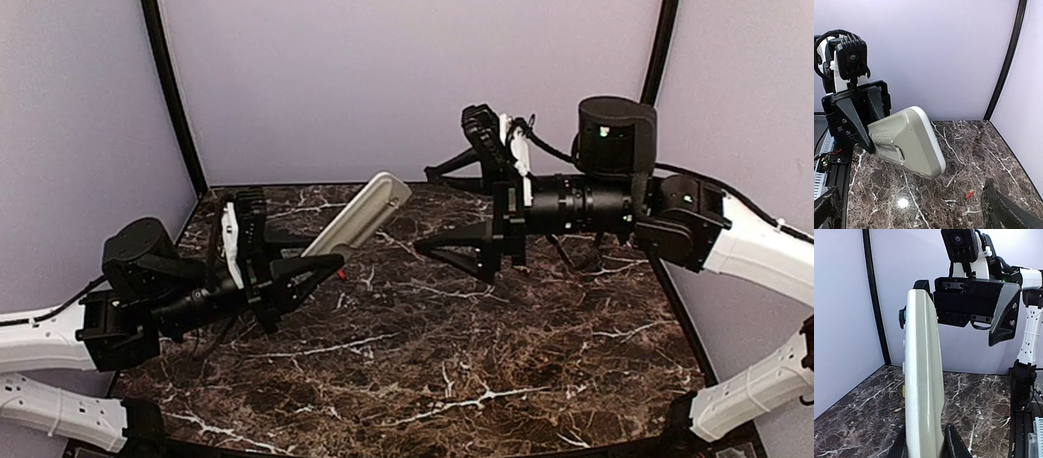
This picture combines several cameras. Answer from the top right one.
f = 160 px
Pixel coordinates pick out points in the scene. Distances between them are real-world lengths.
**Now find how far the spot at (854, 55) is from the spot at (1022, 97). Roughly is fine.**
759 millimeters

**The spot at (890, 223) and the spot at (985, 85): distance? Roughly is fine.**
772 millimeters

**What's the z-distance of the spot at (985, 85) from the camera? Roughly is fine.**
841 millimeters

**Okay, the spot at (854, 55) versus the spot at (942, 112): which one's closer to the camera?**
The spot at (854, 55)

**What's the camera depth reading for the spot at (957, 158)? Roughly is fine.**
633 millimeters

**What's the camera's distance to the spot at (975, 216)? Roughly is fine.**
431 millimeters

